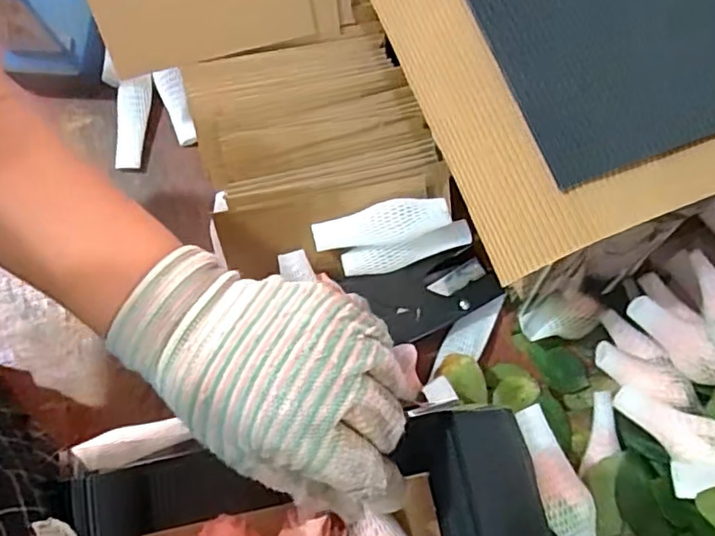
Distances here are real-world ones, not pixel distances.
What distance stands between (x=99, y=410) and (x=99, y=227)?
0.22m

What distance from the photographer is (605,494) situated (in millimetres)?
360

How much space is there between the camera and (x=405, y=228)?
0.40m

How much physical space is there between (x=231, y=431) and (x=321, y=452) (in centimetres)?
3.6

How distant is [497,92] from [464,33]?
4.2cm

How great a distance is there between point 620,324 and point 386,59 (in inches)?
9.27

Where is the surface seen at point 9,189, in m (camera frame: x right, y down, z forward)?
(-0.143, -0.032, 0.251)

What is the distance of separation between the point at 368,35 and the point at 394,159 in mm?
97

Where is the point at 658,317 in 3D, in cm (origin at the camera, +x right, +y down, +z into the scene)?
(16.8, 2.8, 34.2)

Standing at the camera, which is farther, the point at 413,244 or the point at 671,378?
the point at 413,244

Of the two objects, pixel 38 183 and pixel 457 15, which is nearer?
pixel 38 183

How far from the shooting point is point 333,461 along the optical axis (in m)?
0.23

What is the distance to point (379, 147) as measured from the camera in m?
0.41

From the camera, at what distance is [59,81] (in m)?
0.47

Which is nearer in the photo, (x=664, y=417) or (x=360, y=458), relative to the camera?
(x=360, y=458)

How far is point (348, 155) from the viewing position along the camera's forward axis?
1.328ft

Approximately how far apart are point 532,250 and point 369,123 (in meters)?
0.15

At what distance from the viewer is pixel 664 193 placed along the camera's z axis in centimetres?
29.7

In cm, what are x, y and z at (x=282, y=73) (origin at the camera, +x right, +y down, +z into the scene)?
(-5.2, -13.5, 42.5)

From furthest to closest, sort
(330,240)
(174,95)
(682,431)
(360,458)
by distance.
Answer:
(174,95), (330,240), (682,431), (360,458)

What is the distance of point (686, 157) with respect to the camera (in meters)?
0.30

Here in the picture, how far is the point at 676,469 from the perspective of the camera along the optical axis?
1.038 ft

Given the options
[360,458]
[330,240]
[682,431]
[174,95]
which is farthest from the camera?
[174,95]
